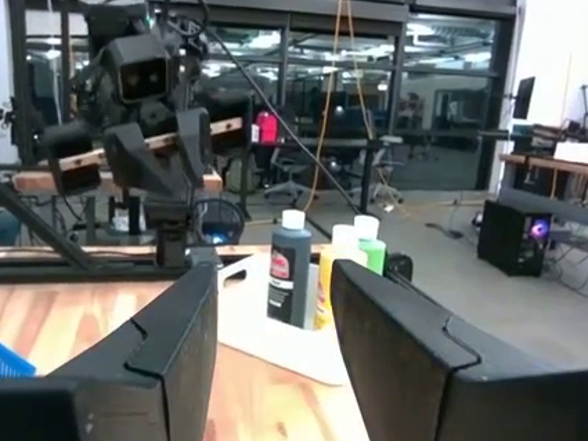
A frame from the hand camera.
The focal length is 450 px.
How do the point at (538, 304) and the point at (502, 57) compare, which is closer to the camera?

the point at (538, 304)

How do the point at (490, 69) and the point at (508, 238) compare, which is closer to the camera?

the point at (508, 238)

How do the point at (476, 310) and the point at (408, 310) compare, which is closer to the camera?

the point at (408, 310)

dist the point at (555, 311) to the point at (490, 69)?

approx. 3.11 meters

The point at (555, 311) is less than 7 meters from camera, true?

yes

